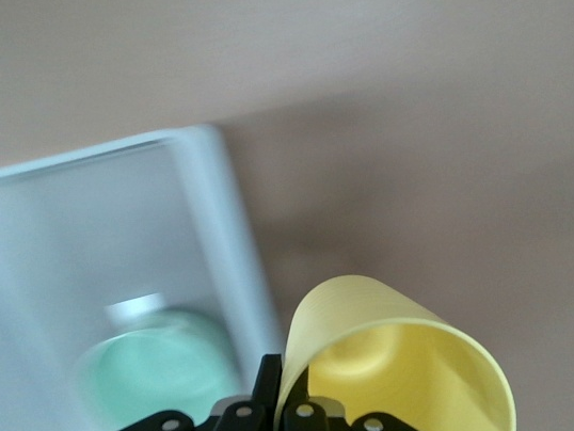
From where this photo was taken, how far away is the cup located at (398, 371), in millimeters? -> Roughly 210 millimeters.
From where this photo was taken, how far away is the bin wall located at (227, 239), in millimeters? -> Roughly 338 millimeters.
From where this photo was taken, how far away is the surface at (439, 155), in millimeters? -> Roughly 311 millimeters.
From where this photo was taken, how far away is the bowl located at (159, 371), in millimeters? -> Roughly 380 millimeters.
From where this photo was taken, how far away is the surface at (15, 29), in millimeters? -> Roughly 292 millimeters.
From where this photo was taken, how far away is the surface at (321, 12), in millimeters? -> Roughly 281 millimeters.
